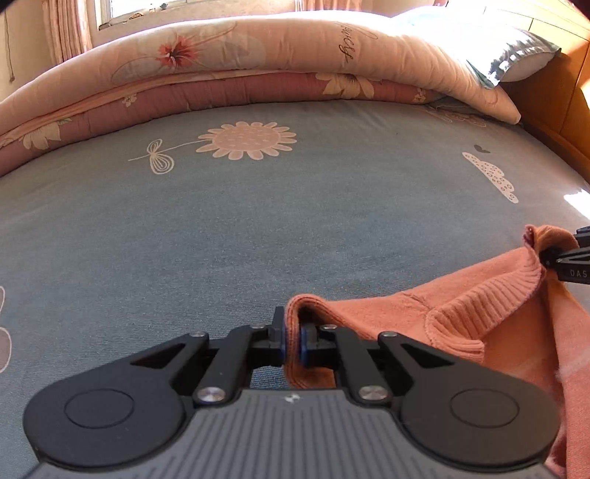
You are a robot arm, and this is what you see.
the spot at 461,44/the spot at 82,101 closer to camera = spot at 82,101
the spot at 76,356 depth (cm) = 15.3
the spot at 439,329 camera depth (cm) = 14.7
